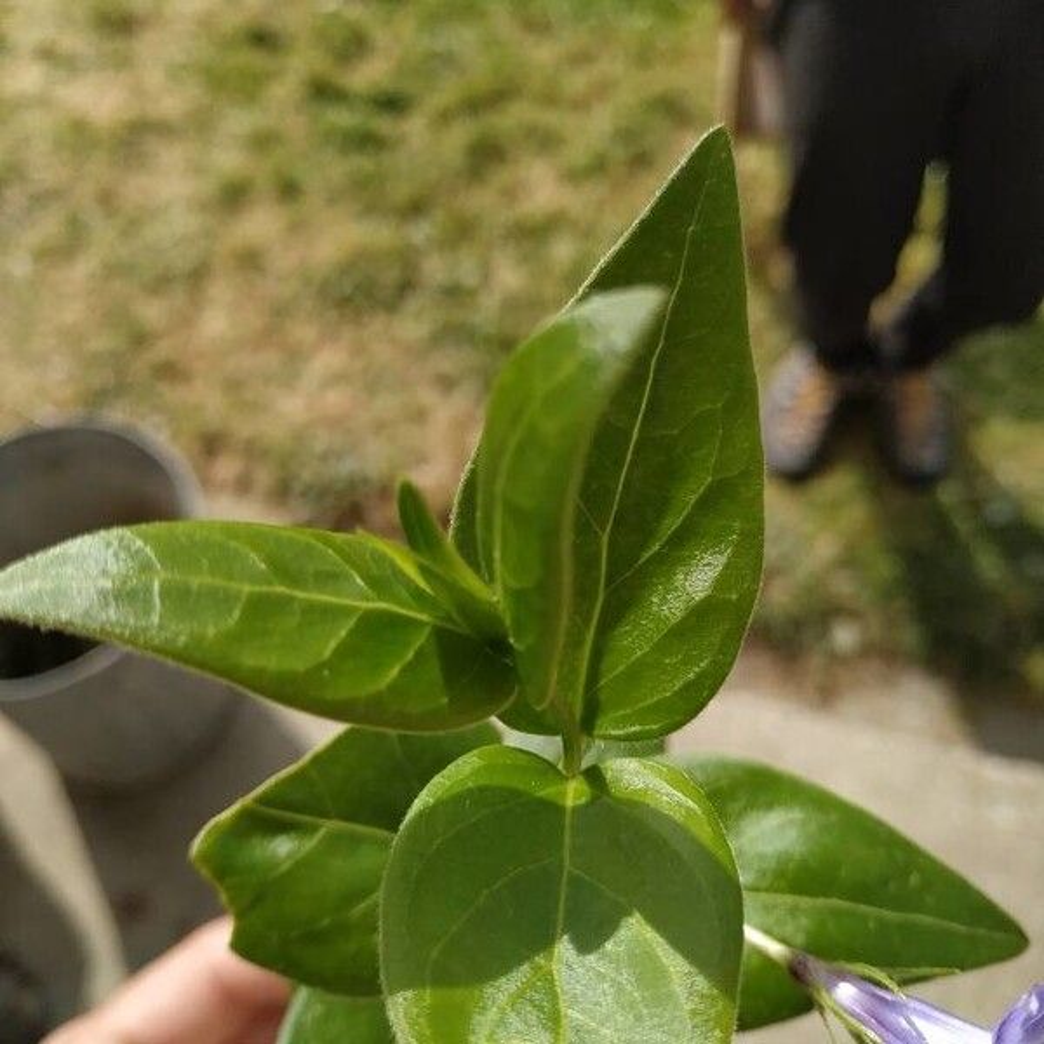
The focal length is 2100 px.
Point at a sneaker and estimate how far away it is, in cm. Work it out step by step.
Location: (801, 414)
Edge pixels: (789, 477), (811, 352)
Span in pixels = √((811 − 789)² + (477 − 352)²) = 127 px
Physical span ≈ 19.0 cm
Distance = focal length × physical span ÷ span in pixels = 2100 × 19.0 ÷ 127 = 314.2 cm
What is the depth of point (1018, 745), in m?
2.748
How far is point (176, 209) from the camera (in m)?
3.453
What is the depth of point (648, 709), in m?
1.223
